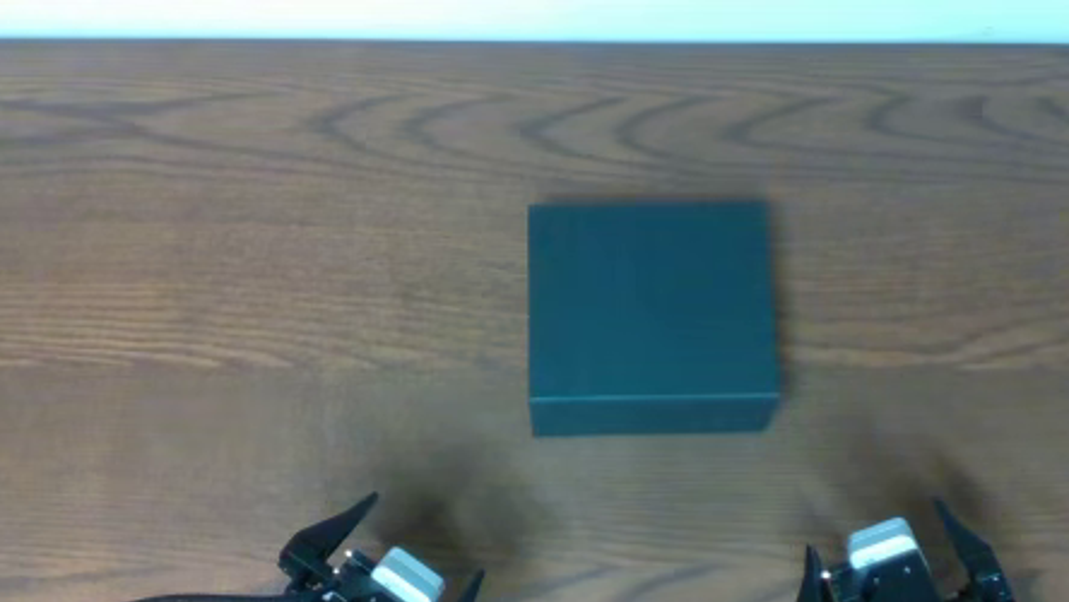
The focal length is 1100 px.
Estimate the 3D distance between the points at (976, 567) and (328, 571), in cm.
42.7
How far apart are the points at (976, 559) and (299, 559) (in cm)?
44.4
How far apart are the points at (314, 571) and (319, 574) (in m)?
0.003
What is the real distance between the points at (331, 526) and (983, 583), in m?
0.438
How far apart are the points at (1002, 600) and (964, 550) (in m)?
0.056
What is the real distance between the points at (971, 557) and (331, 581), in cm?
41.9
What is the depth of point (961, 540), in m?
0.747
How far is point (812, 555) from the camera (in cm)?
81.4
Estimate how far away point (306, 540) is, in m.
0.705
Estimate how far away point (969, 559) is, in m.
0.730
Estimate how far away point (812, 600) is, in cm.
77.2
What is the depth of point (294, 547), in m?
0.700
